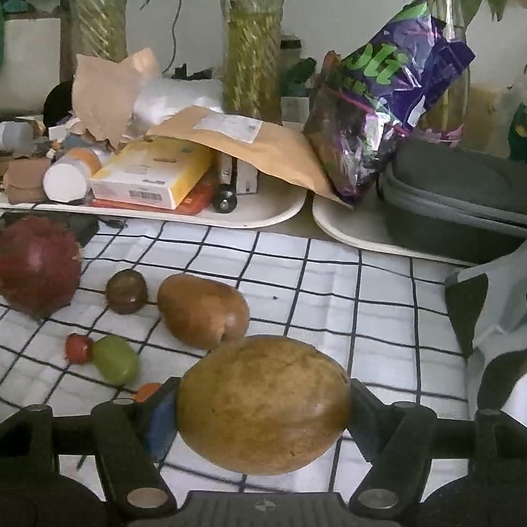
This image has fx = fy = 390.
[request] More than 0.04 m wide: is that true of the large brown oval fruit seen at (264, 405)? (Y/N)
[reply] Y
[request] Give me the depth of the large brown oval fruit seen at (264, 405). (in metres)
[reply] 0.112
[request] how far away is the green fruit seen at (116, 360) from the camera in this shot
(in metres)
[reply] 0.227
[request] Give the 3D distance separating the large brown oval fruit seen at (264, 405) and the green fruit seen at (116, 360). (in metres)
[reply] 0.147
